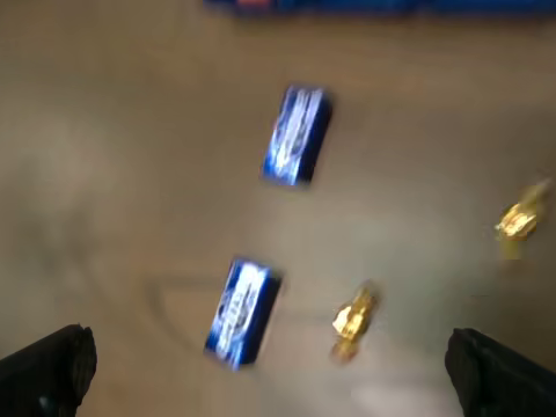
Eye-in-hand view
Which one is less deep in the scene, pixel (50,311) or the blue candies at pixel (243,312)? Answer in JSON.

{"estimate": "blue candies at pixel (243,312)"}

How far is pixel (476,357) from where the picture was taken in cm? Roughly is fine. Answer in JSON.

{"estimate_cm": 9}

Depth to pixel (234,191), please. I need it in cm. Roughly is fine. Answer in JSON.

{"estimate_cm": 35}

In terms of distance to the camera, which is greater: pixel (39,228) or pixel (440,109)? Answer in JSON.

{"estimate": "pixel (39,228)"}

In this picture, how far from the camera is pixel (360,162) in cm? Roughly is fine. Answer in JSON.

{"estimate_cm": 30}

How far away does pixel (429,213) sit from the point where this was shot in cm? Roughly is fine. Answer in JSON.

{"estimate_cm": 27}

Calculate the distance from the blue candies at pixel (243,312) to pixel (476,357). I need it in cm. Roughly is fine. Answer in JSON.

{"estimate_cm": 21}

